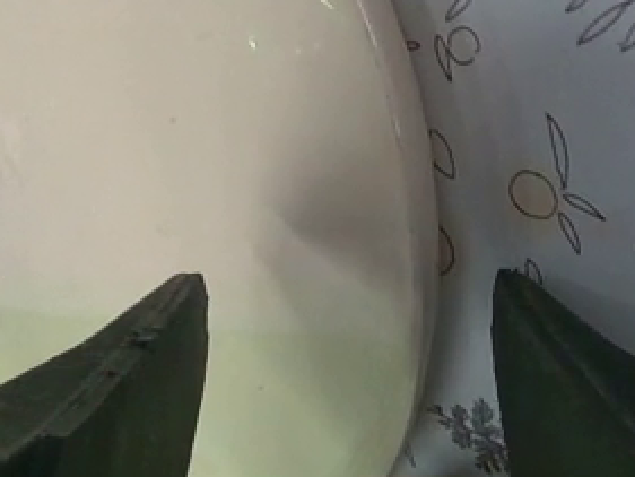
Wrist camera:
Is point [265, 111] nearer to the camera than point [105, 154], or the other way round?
Point [265, 111]

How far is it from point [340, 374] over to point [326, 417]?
0.013 m

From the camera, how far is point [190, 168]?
0.184 m

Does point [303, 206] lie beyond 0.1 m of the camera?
Yes

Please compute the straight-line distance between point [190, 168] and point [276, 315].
0.035 m

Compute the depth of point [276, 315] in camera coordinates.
0.186 m

